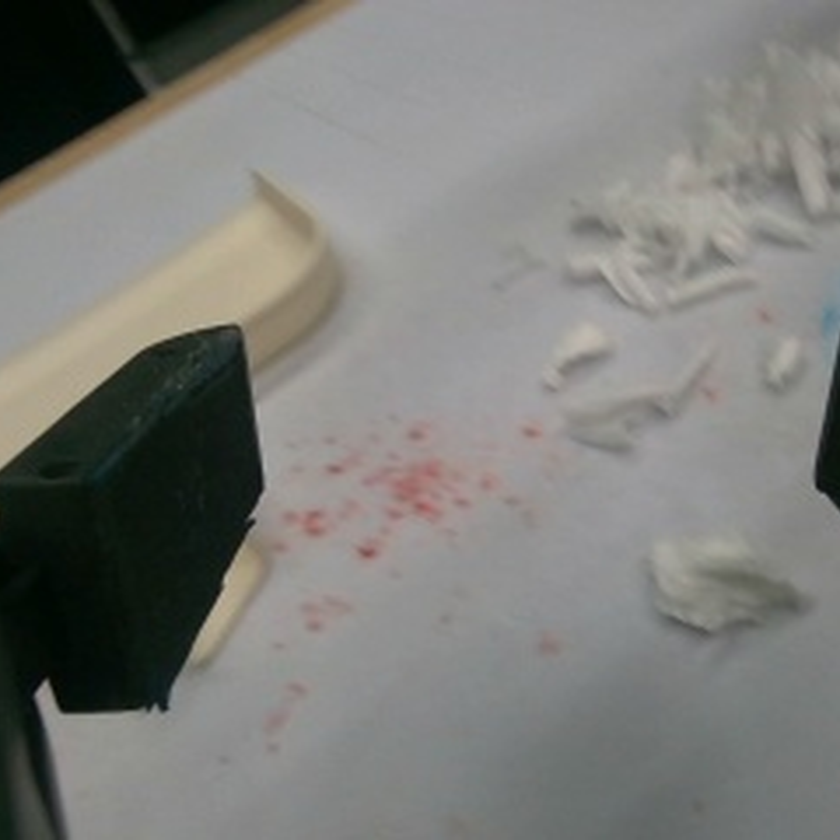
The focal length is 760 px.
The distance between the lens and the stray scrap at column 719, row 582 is 16 cm.
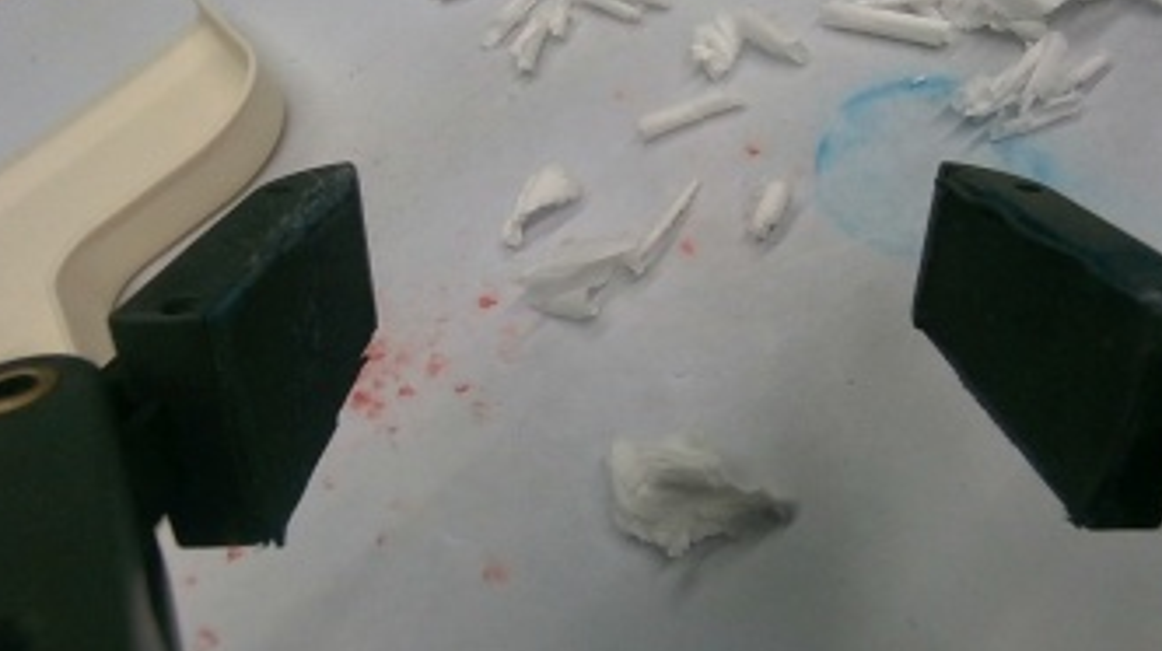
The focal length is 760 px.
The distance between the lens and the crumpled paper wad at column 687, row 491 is 13 cm.
